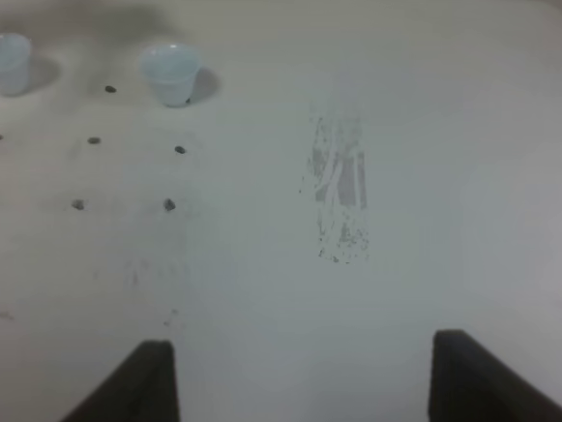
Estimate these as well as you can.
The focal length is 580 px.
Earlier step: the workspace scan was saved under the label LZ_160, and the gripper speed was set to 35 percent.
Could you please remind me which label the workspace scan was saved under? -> The workspace scan was saved under the label LZ_160.
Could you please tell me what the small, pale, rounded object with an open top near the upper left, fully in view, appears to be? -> A small white cup
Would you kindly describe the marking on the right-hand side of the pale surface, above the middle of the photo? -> It is a patchy, streaky grey mark, roughly rectangular, that looks like worn or peeled residue.
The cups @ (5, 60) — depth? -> 547 millimeters.
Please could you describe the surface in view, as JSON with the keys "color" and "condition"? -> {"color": "off-white", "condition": "marked and scuffed"}
